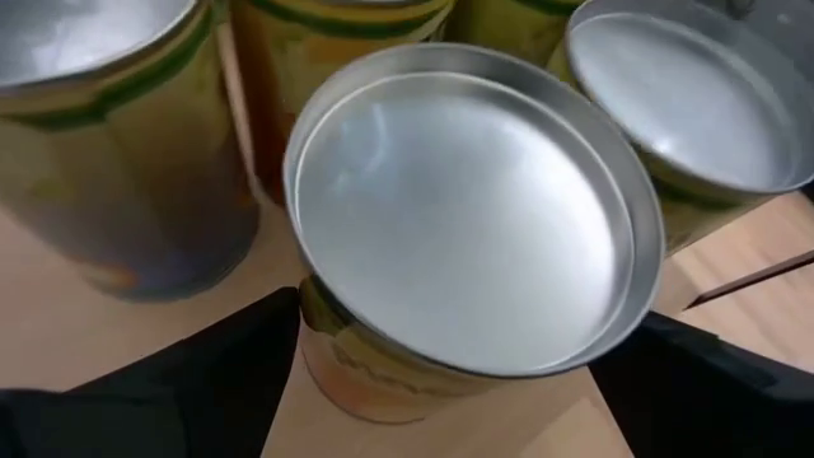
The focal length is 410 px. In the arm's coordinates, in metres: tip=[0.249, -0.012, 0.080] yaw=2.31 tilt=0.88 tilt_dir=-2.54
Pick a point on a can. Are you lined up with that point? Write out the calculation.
Can: pixel (125, 183)
Going straight down, the gripper lands at: (443, 302)
Gap right in the image ~ -0.075 m
Gap up in the image ~ 0.016 m
Image right, in the arm's axes = (cos(yaw), sin(yaw)) = (cos(2.31), sin(2.31)) = (-0.674, 0.739)
Image up, in the arm's axes = (-sin(yaw), cos(yaw)) = (-0.739, -0.674)
Move = gap right * image right + gap up * image up = -0.075 * (-0.674, 0.739) + 0.016 * (-0.739, -0.674) = (0.039, -0.066) m
New position = tip + move = (0.249, -0.012) + (0.039, -0.066) = (0.288, -0.078) m
Distance to move = sqrt(0.039**2 + (-0.066)**2) = 0.077 m
Lined up (within 0.02 m)? 0.077 >= 0.02, so no
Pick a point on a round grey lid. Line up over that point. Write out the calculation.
Round grey lid: pixel (64, 36)
Going straight down, the gripper lands at: (443, 302)
Gap right in the image ~ -0.081 m
Gap up in the image ~ 0.031 m
Image right, in the arm's axes = (cos(yaw), sin(yaw)) = (cos(2.31), sin(2.31)) = (-0.674, 0.739)
Image up, in the arm's axes = (-sin(yaw), cos(yaw)) = (-0.739, -0.674)
Move = gap right * image right + gap up * image up = -0.081 * (-0.674, 0.739) + 0.031 * (-0.739, -0.674) = (0.032, -0.081) m
New position = tip + move = (0.249, -0.012) + (0.032, -0.081) = (0.281, -0.093) m
Distance to move = sqrt(0.032**2 + (-0.081)**2) = 0.087 m
Lined up already (within 0.02 m)? 0.087 >= 0.02, so no
